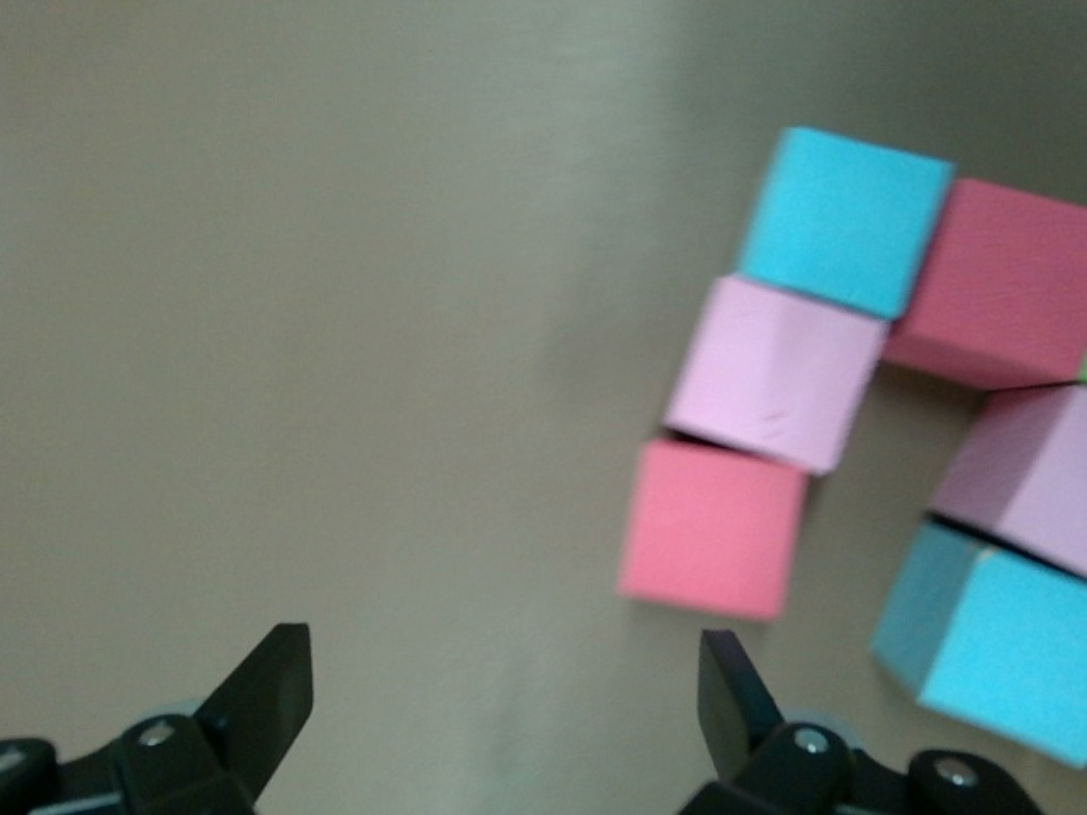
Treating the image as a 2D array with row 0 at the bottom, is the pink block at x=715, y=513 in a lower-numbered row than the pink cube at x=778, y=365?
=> yes
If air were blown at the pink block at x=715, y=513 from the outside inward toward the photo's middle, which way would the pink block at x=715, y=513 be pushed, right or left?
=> left
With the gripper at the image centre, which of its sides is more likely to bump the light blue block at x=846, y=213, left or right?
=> right
